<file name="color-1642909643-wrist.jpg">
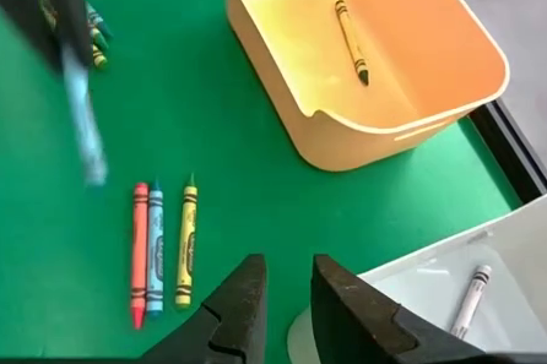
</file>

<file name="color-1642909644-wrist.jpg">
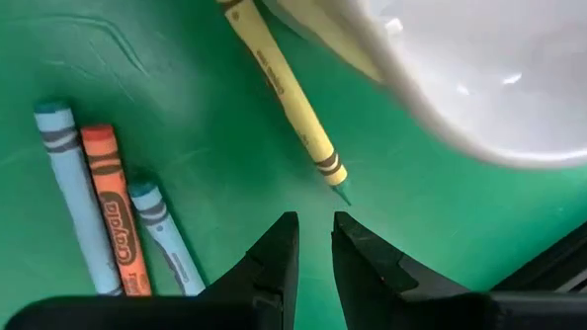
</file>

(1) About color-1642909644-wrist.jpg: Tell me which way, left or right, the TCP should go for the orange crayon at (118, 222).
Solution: left
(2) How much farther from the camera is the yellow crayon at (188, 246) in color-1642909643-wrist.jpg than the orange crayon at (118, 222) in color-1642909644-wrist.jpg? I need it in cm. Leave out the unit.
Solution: 14.4
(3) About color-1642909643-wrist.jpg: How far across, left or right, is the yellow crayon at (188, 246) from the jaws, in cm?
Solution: left 5.4
